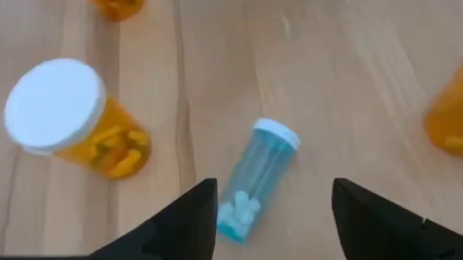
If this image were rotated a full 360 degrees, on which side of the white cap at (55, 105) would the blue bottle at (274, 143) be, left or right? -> Right
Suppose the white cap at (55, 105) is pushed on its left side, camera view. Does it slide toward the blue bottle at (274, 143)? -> Yes
